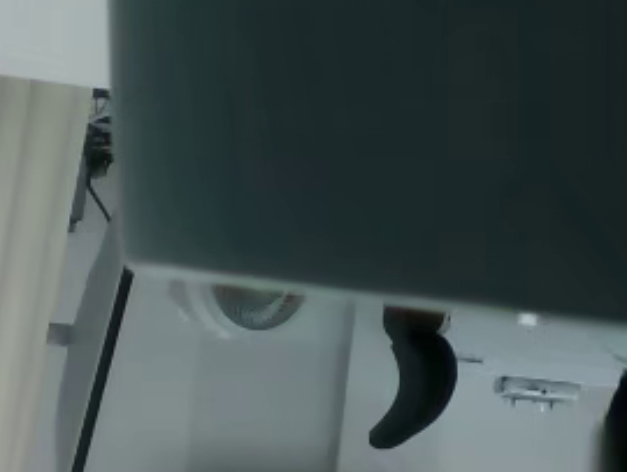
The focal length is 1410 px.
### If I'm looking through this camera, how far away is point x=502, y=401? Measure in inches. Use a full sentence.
The range from the camera to point x=502, y=401 is 143.1 inches.

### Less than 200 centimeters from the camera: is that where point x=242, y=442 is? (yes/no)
No

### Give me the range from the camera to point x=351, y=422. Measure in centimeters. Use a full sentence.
The z-distance from the camera to point x=351, y=422 is 367.9 centimeters.

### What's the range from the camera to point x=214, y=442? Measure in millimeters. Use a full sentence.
The distance from the camera to point x=214, y=442 is 3650 millimeters.

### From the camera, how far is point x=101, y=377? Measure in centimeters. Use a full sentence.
The camera is separated from point x=101, y=377 by 200.9 centimeters.

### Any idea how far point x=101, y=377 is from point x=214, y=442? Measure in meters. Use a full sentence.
The distance from point x=101, y=377 to point x=214, y=442 is 1.673 meters.

